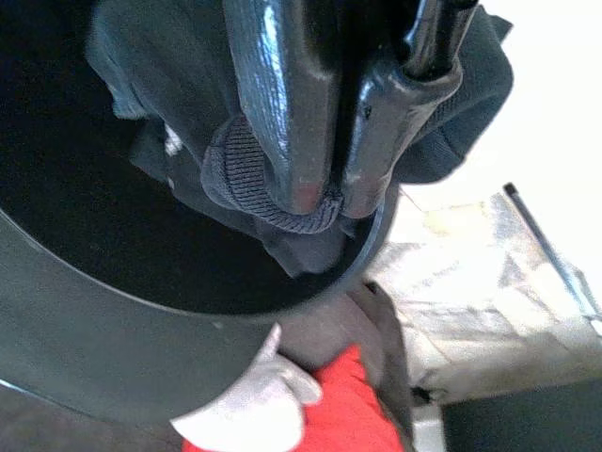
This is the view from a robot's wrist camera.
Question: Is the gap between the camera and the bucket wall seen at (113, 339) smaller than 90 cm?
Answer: Yes

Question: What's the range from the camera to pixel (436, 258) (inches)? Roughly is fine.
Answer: The camera is 43 in from pixel (436, 258).

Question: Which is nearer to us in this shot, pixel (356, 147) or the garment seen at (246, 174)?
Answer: Pretty sure it's pixel (356, 147).

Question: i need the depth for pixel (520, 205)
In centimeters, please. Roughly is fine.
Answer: 95 cm.

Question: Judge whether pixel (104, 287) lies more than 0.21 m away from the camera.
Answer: Yes

